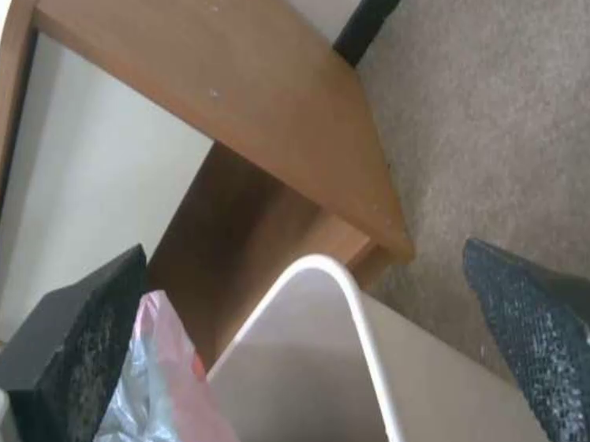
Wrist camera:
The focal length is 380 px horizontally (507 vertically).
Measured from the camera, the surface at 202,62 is 37.6 cm away.
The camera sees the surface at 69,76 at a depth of 29.7 cm.
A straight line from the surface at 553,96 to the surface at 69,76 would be 46.0 cm long.
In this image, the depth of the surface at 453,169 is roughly 48.4 cm.
